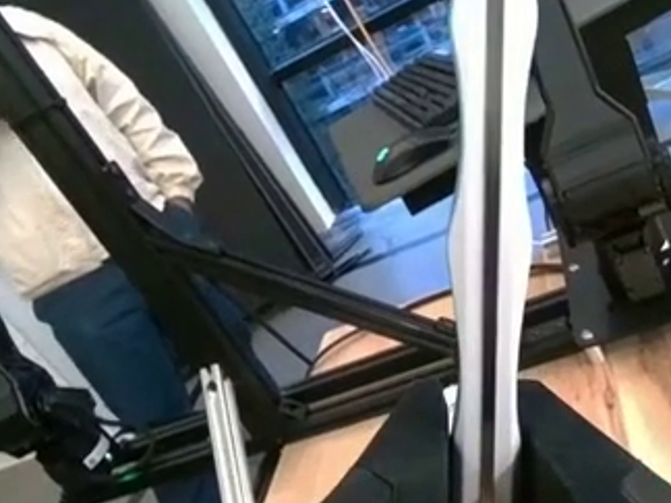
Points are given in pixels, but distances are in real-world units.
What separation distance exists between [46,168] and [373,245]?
283.5 centimetres

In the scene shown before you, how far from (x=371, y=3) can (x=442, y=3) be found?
1.175ft

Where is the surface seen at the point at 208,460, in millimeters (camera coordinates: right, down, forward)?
(-125, 209, 676)

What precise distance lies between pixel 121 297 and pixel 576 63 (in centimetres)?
127.5

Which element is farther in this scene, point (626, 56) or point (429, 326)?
point (626, 56)

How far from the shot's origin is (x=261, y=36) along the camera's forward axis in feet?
12.099

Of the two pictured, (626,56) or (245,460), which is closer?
(245,460)

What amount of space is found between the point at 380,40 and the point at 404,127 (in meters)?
2.620

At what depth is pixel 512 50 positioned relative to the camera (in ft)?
0.256

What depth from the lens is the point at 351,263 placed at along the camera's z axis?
10.822 ft

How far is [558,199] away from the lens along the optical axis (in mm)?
470

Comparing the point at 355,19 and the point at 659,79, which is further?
the point at 355,19

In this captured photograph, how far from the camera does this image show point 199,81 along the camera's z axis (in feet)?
11.056

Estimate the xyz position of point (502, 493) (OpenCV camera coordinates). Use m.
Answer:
(0.021, 0.031, 0.081)

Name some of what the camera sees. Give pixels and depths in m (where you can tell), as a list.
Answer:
- thin silver utensil [483, 170]: 0.079 m
- person [9, 210]

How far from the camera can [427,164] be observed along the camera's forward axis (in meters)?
0.935

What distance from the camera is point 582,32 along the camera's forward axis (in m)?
0.890

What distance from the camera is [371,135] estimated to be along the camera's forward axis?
119.7cm
